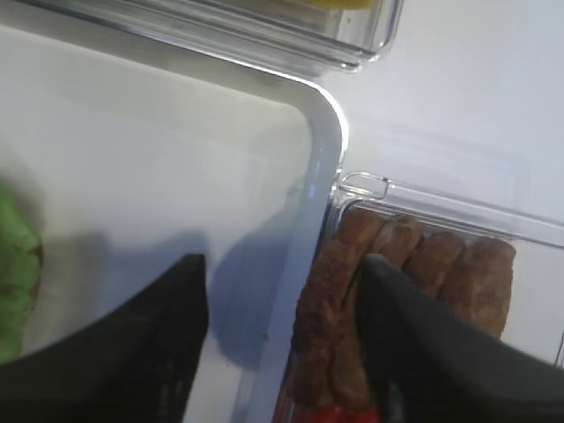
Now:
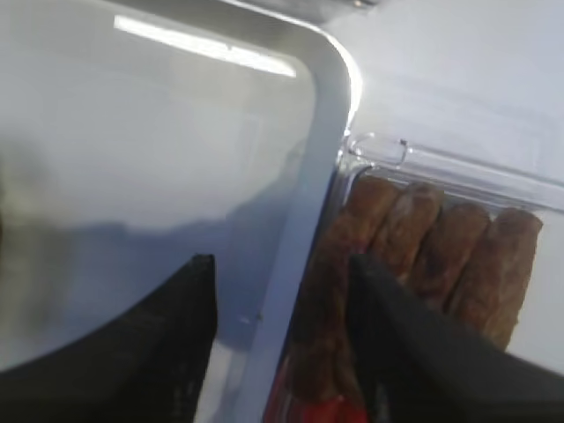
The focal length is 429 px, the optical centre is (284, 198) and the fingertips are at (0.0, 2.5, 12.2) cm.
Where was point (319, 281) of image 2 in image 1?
[313, 298]
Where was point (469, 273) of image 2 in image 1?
[445, 294]
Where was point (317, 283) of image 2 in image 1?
[311, 299]
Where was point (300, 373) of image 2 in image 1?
[300, 379]
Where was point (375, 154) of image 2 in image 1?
[362, 189]
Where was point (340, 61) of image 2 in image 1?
[330, 108]
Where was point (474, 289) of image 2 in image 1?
[449, 307]
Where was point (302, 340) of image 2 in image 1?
[300, 349]
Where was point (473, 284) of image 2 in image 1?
[450, 303]
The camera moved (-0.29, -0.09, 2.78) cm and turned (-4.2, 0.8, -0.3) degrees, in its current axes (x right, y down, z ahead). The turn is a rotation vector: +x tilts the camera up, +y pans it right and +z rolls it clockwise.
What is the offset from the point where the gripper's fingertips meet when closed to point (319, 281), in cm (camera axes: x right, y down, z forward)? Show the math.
In image 1: (313, 298)
Lens distortion: small
Corrected for the turn = (313, 298) rotated by (4.2, -0.8, 0.3) degrees = (306, 265)
Parallax in y = 265 - 281 = -16 px
Pixels from centre = 265 - 198 = 67 px
Depth = (focal length * move down - pixels from centre * move ahead) / parallax = (429 * (-0.09) - 67 * 2.78) / (-16) = (-38.61 - 186.26) / (-16) = -224.87 / (-16) = 14.1 cm
Right of the camera = (x - centre x) * depth / focal length = (319 - 284) * 14.1 / 429 = 1.2 cm
Down from the camera = (y - centre y) * depth / focal length = (281 - 198) * 14.1 / 429 = 2.7 cm
Offset = (right, down, depth) - fingertips = (1.2, 2.7, 14.1) - (0.0, 2.5, 12.2) = (1.2, 0.2, 1.9) cm
Is that point where the fingertips would close? no
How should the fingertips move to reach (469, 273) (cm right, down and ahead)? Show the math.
In image 1: (445, 294)
Lens distortion: small
Corrected for the turn = (445, 294) rotated by (4.2, -0.8, 0.3) degrees = (436, 262)
Parallax in x = 436 - 469 = -33 px
Pixels from centre = 436 - 284 = 152 px
Depth = (focal length * move right - pixels from centre * move ahead) / parallax = (429 * (-0.29) - 152 * 2.78) / (-33) = (-124.41 - 422.56) / (-33) = -546.97 / (-33) = 16.6 cm
Right of the camera = (x - centre x) * depth / focal length = (469 - 284) * 16.6 / 429 = 7.2 cm
Down from the camera = (y - centre y) * depth / focal length = (273 - 198) * 16.6 / 429 = 2.9 cm
Offset = (right, down, depth) - fingertips = (7.2, 2.9, 16.6) - (0.0, 2.5, 12.2) = (7.2, 0.4, 4.4) cm
Is that point where the fingertips would close? no
